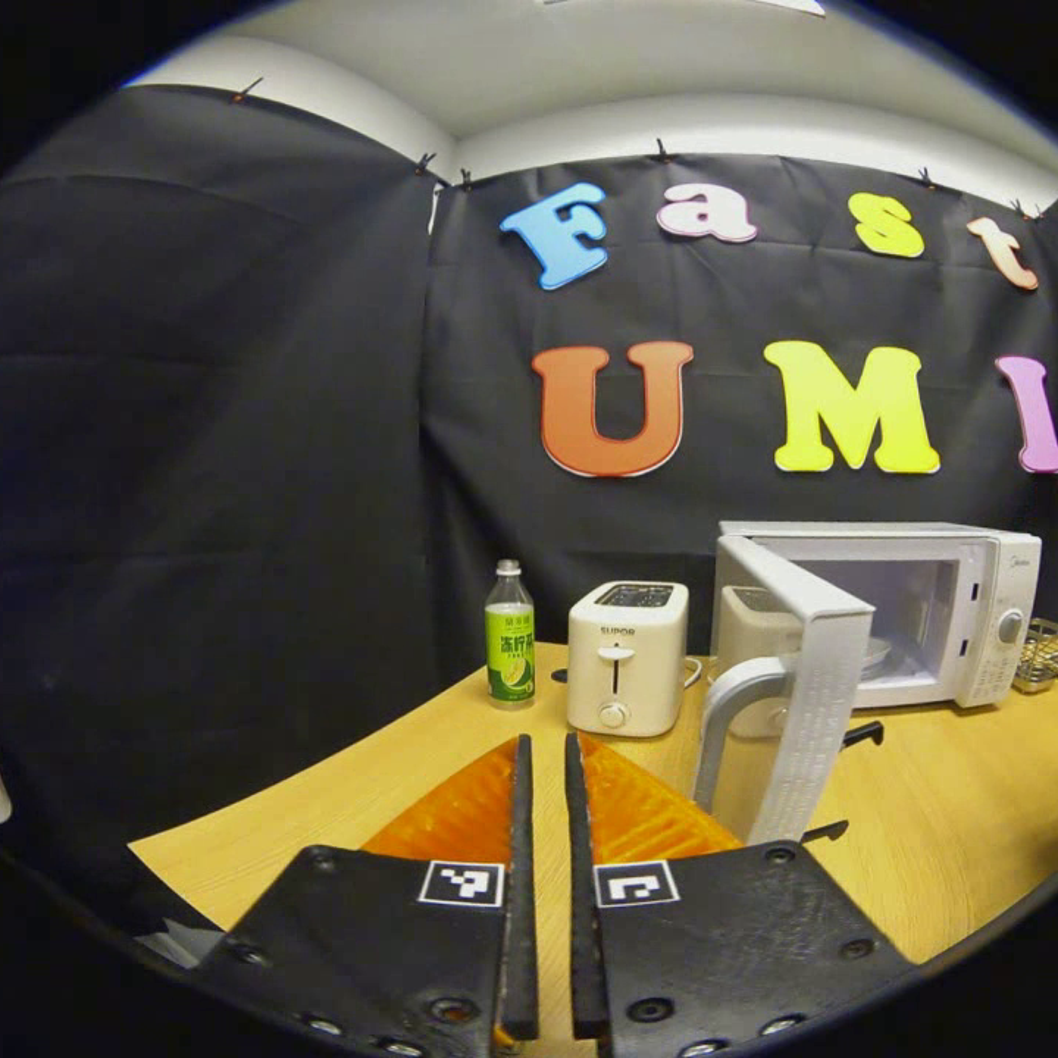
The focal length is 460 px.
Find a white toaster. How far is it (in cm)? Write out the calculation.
Position in the image: (629, 614)
Endpoints: (569, 657), (684, 660)
Apparent size = √((684 − 569)² + (660 − 657)²) = 115 px
Real size ≈ 11.4 cm
Distance from the camera = focal length × real size ÷ apparent size = 460 × 11.4 ÷ 115 = 45.6 cm
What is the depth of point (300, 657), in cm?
67.2
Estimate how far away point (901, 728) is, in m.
0.369
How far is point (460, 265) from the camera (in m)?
0.845
